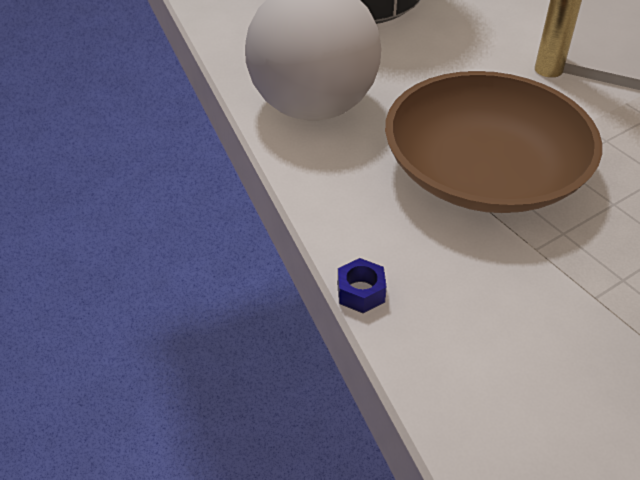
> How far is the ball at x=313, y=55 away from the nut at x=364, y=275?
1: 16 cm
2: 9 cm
2
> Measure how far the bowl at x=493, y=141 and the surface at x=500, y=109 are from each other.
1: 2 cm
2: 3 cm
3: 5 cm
1
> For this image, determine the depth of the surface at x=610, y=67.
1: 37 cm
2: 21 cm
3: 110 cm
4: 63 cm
1
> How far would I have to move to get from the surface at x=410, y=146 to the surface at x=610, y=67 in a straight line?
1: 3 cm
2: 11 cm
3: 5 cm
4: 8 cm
2
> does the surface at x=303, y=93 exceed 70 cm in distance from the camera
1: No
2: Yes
1
